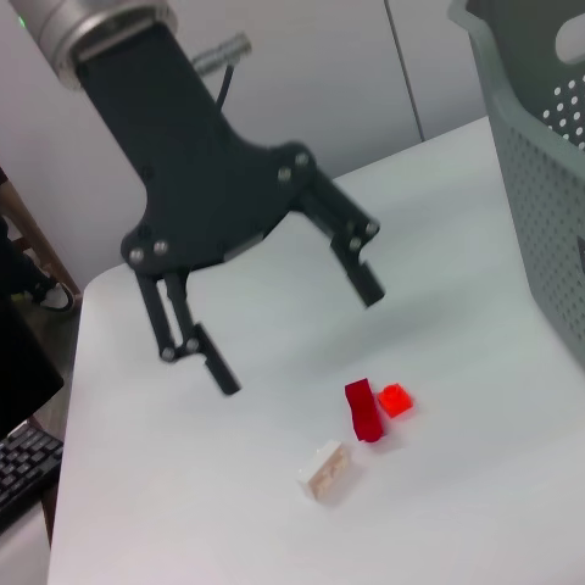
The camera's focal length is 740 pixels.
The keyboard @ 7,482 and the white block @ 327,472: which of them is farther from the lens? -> Of the keyboard @ 7,482 and the white block @ 327,472, the one sitting further away is the keyboard.
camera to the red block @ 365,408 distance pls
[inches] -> The red block @ 365,408 has a depth from the camera of 17.0in.
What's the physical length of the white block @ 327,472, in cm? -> The true length of the white block @ 327,472, not its pixel size, is 3.4cm.
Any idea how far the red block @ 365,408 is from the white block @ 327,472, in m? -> distance from the red block @ 365,408 to the white block @ 327,472 is roughly 0.045m
